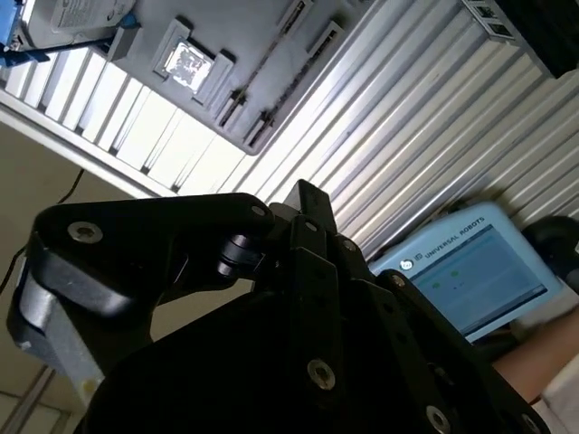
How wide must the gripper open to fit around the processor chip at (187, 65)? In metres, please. 0.038 m wide.
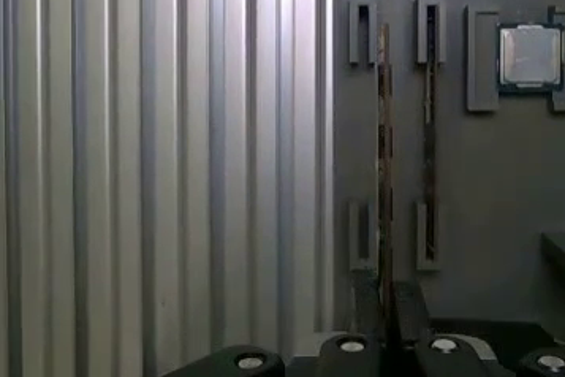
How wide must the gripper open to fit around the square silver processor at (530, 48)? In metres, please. 0.034 m wide.
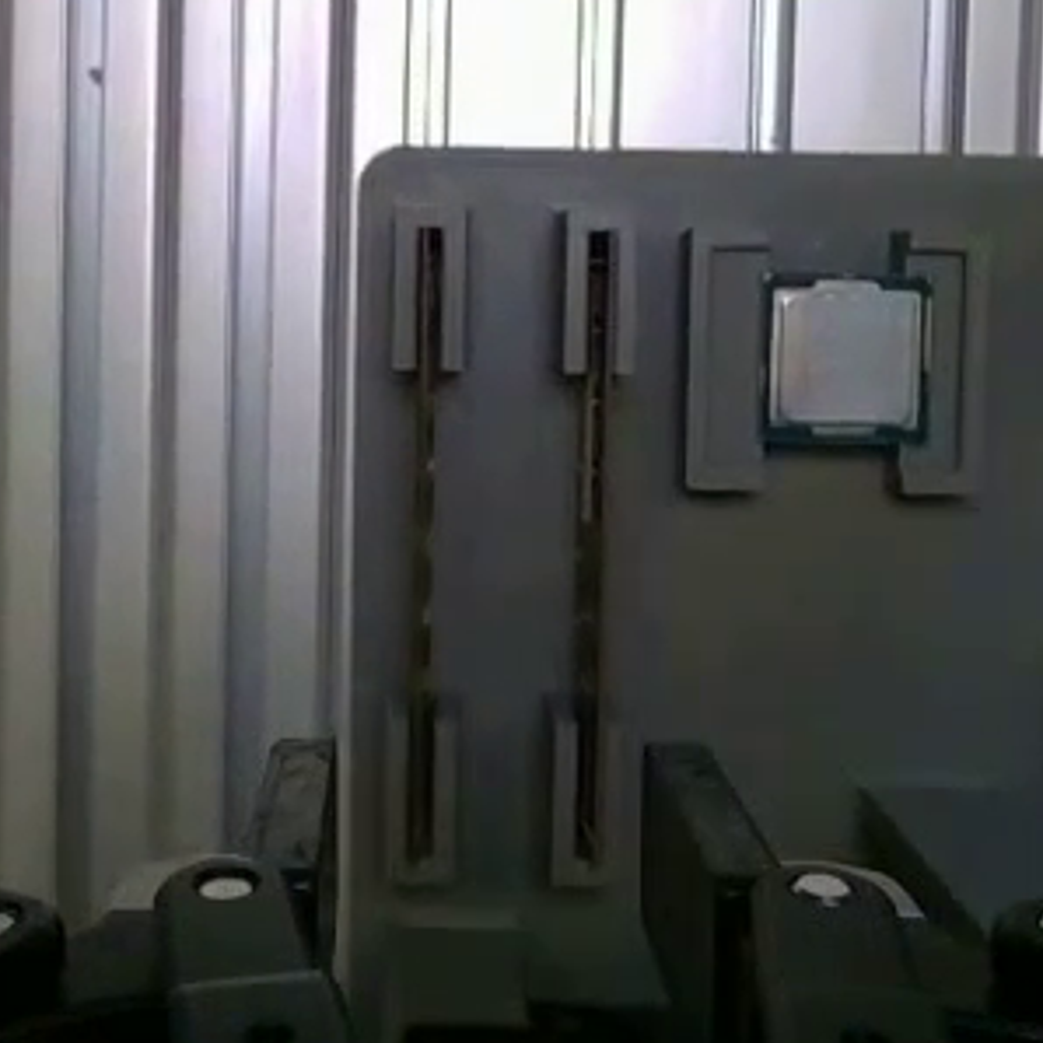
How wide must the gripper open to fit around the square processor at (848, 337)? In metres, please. 0.035 m wide.
